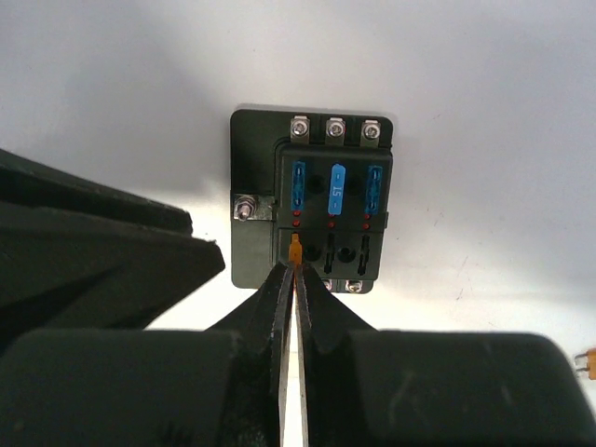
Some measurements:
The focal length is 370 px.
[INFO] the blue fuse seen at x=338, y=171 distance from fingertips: 46 millimetres
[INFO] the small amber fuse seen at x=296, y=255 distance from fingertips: 15 millimetres
